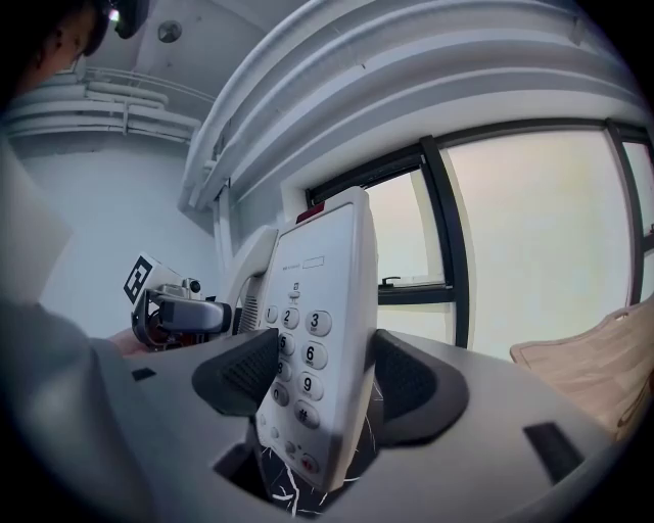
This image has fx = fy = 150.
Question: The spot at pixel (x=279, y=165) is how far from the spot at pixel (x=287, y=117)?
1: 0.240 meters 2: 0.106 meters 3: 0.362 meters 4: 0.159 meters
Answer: 3: 0.362 meters

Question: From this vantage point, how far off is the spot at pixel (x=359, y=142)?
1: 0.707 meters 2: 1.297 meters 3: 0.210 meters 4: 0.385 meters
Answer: 1: 0.707 meters

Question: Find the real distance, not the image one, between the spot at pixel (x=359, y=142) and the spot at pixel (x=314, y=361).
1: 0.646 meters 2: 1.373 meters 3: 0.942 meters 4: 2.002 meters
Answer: 3: 0.942 meters

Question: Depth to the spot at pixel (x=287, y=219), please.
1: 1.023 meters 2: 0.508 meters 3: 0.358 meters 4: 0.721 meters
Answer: 1: 1.023 meters

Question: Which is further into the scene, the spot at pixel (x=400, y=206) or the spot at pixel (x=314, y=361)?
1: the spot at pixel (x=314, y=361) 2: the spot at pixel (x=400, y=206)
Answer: 2: the spot at pixel (x=400, y=206)

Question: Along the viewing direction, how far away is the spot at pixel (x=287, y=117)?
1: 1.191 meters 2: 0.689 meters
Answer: 2: 0.689 meters

